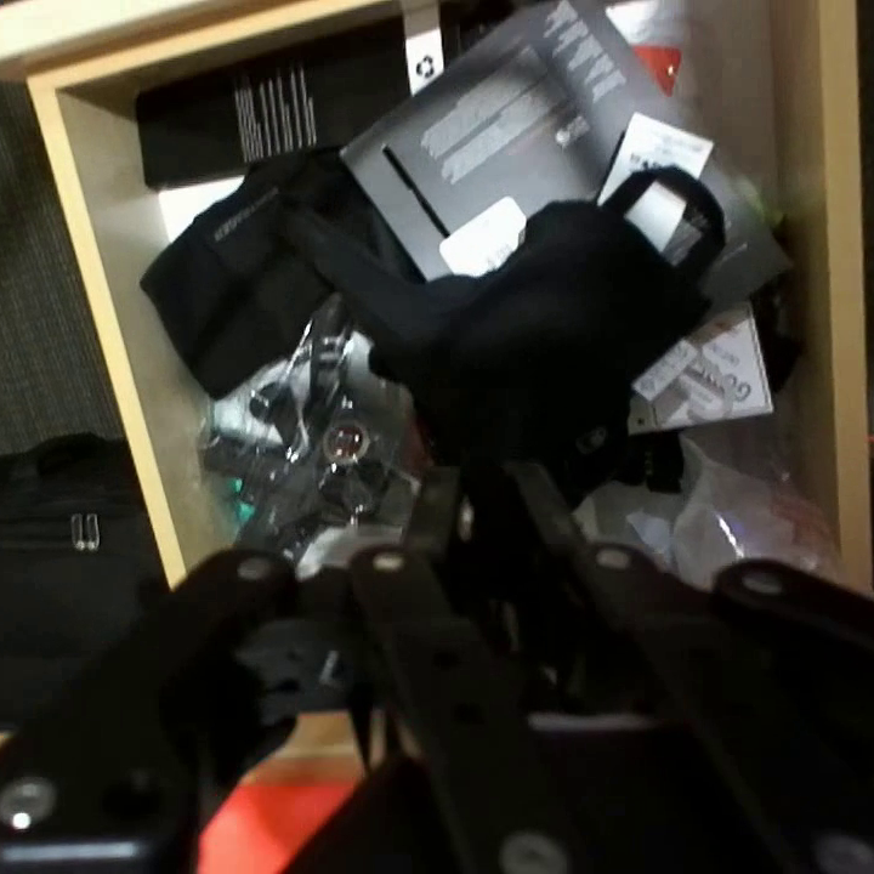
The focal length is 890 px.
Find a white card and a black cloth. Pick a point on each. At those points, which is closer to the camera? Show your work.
White card: at (478, 247), depth ≈ 39.8 cm
Black cloth: at (236, 293), depth ≈ 46.7 cm
Compare the depths: 39.8 < 46.7
Closer: white card
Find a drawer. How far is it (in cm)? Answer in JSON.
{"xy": [90, 56], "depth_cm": 38.8}
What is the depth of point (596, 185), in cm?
38.6
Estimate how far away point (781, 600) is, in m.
0.118
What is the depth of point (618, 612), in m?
0.117
